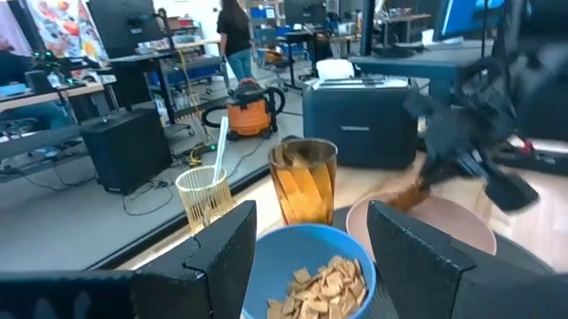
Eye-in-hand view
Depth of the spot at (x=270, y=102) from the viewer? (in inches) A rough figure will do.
132

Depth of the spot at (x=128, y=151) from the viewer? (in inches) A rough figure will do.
93

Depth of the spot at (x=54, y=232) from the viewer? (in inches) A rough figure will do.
81

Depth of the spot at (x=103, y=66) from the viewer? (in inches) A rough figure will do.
113

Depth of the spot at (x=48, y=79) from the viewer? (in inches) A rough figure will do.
93

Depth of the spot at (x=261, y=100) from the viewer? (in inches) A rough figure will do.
127

